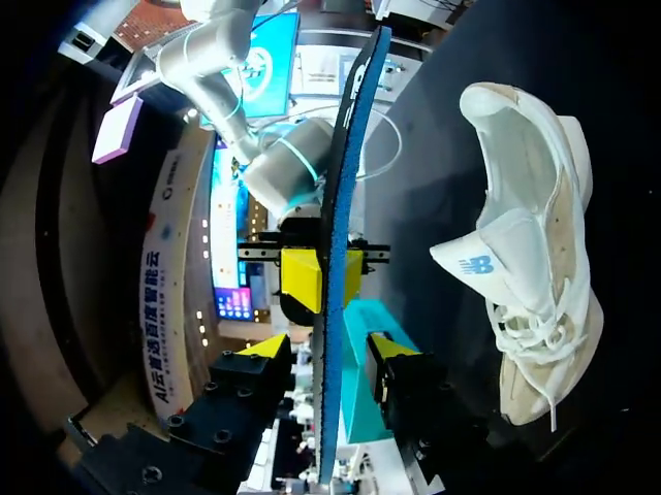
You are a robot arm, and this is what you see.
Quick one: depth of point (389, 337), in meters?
Roughly 0.468 m.
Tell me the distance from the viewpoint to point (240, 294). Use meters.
Approximately 6.543 m.
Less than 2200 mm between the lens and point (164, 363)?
no
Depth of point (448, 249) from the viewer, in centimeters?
Somewhere near 9.8 cm.
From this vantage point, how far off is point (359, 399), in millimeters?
Maybe 377 mm.
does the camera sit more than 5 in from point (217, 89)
yes
